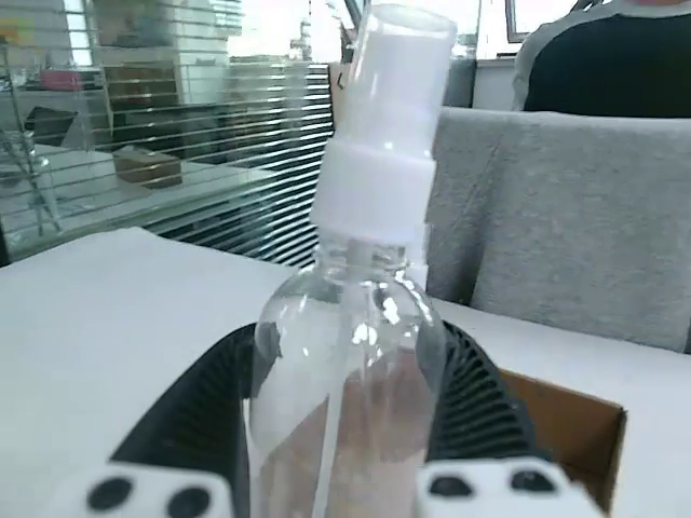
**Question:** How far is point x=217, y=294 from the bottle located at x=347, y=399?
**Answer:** Approximately 0.499 metres.

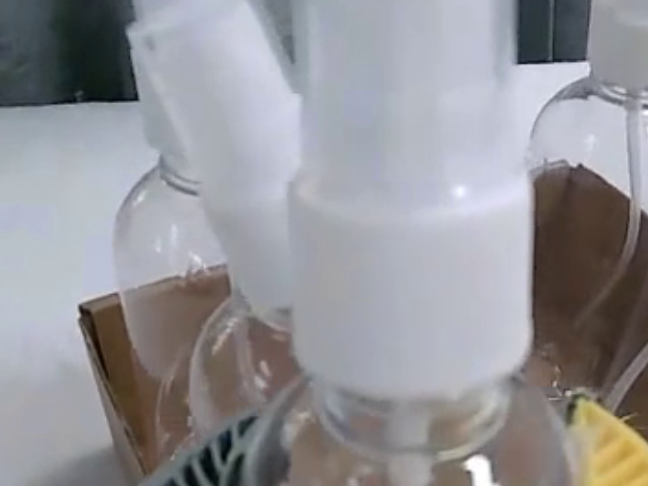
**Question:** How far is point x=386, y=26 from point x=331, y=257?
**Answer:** Approximately 0.024 metres.

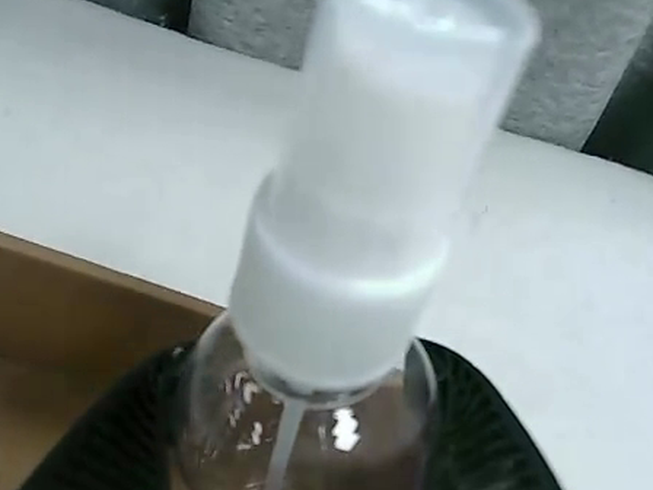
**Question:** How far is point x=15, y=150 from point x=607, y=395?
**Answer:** Approximately 0.204 metres.

